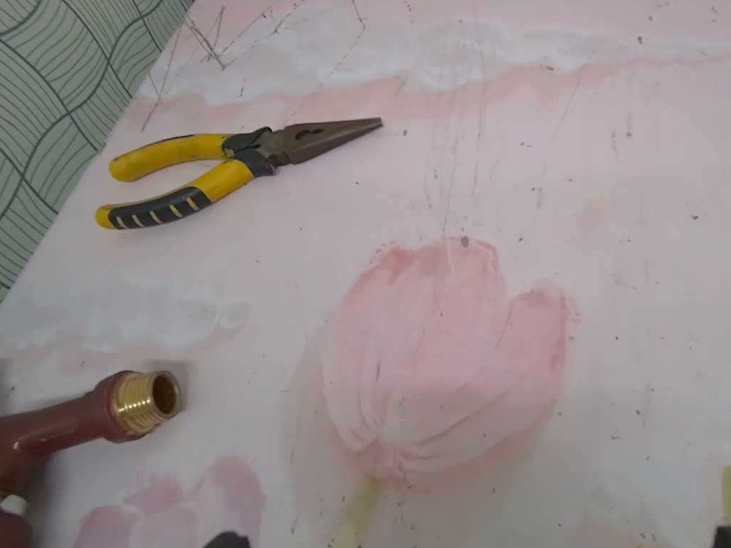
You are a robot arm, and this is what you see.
<question>Range to pixel (6, 346)?
[A] 16.0 cm
[B] 29.7 cm</question>
<answer>B</answer>
<question>I want to know how far pixel (480, 38) is from the camera.
[A] 18.5 cm
[B] 31.3 cm
[C] 10.9 cm</question>
<answer>B</answer>
<question>What's the distance to pixel (214, 341) from the camera position?
[A] 25.2 cm
[B] 9.2 cm
[C] 41.6 cm
[D] 15.3 cm</question>
<answer>A</answer>
<question>What's the camera's distance to pixel (696, 409)?
[A] 149.3 cm
[B] 33.0 cm
[C] 70.2 cm
[D] 15.5 cm</question>
<answer>D</answer>
<question>Need depth of pixel (552, 212) from the camera.
[A] 46.1 cm
[B] 22.2 cm</question>
<answer>B</answer>
